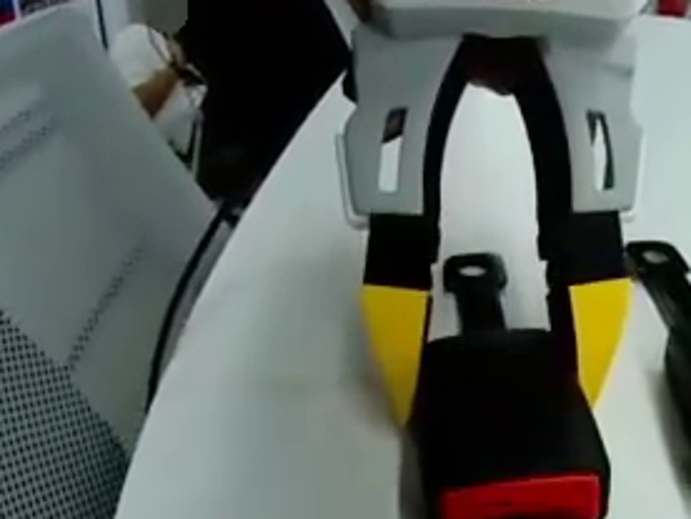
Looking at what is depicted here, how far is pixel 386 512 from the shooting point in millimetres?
176

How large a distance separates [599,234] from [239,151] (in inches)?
48.84

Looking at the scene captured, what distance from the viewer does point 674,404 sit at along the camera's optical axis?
0.599 ft

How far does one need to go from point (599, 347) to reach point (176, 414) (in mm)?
196

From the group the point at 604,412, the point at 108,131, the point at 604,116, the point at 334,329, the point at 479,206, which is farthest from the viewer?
the point at 479,206

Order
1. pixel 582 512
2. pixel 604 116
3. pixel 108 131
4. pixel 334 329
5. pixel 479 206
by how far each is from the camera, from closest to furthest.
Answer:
pixel 582 512
pixel 604 116
pixel 334 329
pixel 108 131
pixel 479 206

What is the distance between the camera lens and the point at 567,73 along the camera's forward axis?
16.4cm

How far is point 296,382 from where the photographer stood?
24.5 centimetres

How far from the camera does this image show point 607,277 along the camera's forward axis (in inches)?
6.79

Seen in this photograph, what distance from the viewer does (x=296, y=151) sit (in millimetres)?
524

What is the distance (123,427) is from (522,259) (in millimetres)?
255

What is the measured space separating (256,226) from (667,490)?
32.2cm

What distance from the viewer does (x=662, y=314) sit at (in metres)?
0.225

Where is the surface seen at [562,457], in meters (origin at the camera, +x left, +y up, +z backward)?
(-0.063, -0.058, -0.139)

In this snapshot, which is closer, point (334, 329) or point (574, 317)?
point (574, 317)

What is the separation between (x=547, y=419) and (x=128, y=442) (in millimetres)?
248

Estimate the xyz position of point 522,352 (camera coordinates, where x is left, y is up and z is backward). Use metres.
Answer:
(-0.064, -0.033, -0.183)

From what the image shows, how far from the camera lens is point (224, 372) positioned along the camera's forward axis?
0.866ft

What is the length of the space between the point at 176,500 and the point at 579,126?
0.213 meters

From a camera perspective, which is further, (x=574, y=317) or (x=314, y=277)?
(x=314, y=277)

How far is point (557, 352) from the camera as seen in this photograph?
0.179 m

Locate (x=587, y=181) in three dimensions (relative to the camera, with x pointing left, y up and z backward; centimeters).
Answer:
(-8.1, 2.9, -16.9)
